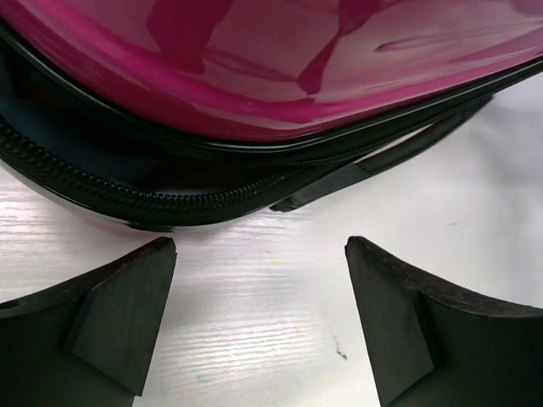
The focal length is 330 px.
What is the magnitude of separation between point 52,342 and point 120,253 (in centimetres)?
12.2

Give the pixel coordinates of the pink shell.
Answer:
[281, 69]

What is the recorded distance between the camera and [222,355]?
8.00 inches

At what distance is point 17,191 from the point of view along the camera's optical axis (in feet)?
0.544

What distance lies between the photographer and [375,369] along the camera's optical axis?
117 mm

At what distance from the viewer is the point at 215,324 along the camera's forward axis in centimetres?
20.5

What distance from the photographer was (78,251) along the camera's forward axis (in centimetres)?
17.5

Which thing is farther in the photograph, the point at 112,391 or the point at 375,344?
the point at 375,344

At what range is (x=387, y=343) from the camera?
0.340 feet

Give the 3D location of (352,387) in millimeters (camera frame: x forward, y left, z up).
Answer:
(246, -59, -134)

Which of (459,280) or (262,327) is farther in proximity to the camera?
(459,280)

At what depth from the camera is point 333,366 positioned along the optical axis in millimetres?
242

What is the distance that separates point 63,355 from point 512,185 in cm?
49.4

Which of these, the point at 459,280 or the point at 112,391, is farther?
the point at 459,280

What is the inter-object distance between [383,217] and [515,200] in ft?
0.788

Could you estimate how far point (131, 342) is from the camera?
10.8 centimetres

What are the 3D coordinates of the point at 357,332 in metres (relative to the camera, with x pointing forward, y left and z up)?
(0.258, -0.065, -0.097)

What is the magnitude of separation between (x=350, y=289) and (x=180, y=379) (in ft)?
0.458
